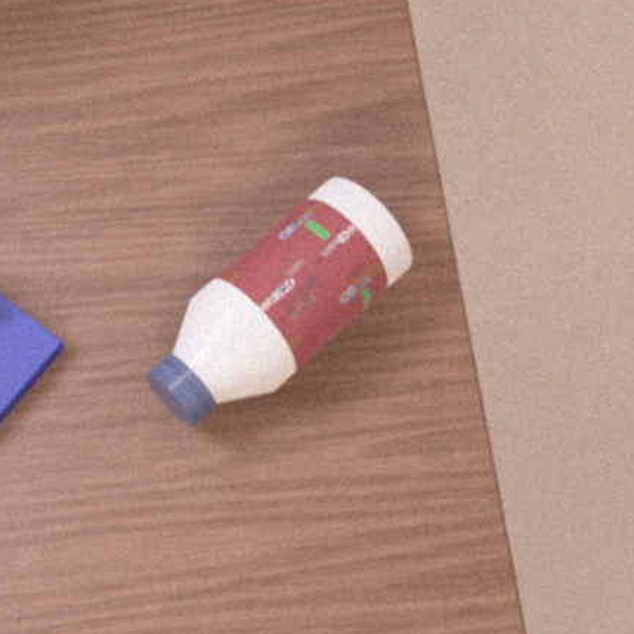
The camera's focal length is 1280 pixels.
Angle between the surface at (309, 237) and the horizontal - 18 degrees
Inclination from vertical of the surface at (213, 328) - 56 degrees
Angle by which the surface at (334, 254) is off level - 11 degrees
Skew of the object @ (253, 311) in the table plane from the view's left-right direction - 45 degrees
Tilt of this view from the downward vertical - 20 degrees
